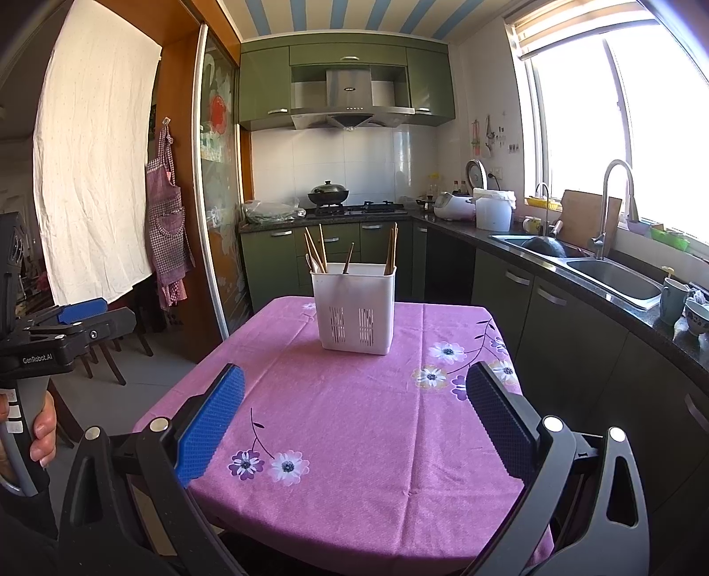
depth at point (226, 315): 1.6 m
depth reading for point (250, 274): 2.0 m
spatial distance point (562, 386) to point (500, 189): 1.4 m
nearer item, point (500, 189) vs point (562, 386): point (562, 386)
